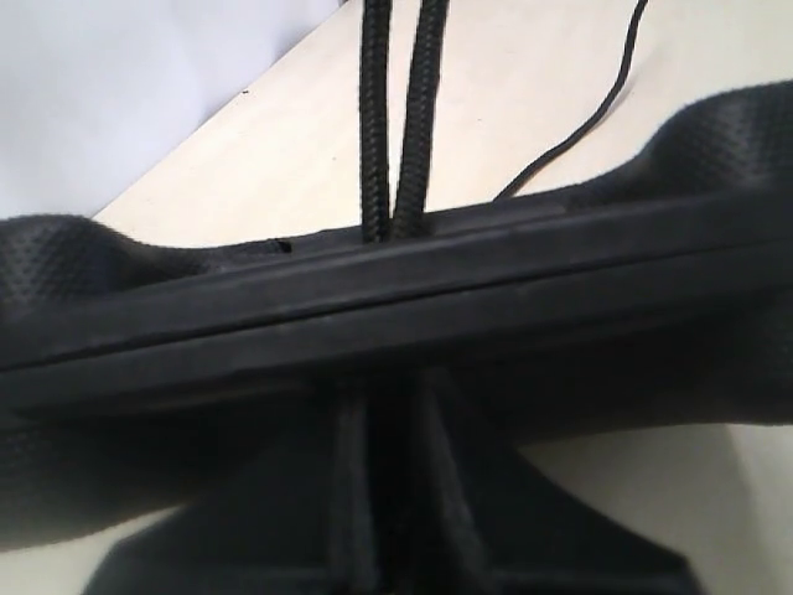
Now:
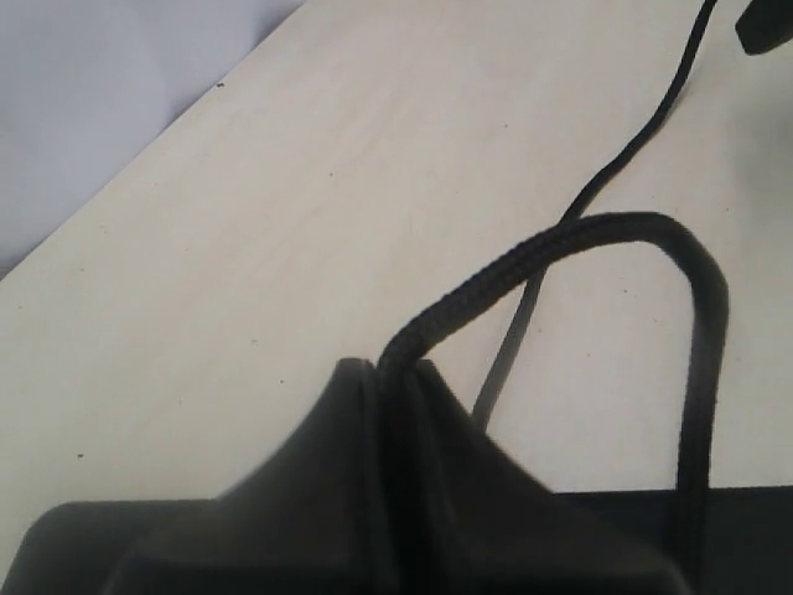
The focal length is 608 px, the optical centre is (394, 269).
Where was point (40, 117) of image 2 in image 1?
[102, 109]
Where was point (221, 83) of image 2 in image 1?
[246, 91]
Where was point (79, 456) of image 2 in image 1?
hidden
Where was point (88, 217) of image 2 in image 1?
[137, 192]
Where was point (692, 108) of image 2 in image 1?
[629, 105]
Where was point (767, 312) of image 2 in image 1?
hidden
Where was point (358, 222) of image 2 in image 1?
[355, 192]
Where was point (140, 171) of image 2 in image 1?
[179, 158]
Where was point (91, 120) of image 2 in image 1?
[141, 115]
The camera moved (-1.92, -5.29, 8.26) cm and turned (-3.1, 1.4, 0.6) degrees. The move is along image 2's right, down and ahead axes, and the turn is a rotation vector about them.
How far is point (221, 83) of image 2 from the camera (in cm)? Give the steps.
Same point in image 1: (246, 91)
Lens distortion: small
With the camera's turn undone = (246, 91) rotated by (3.1, -1.4, -0.6) degrees = (225, 55)
Shift in y = 55 - 83 = -28 px
Pixels from centre = 55 - 269 = -214 px
Depth = (focal length * move down - pixels from centre * move ahead) / shift = (608 * (-5.29) - (-214) * 8.26) / (-28) = (-3216.32 - (-1767.64)) / (-28) = -1448.68 / (-28) = 51.7 cm
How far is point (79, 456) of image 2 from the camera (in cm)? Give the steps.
Same point in image 1: hidden, so can't triangulate
Estimated depth ~ 27.9 cm
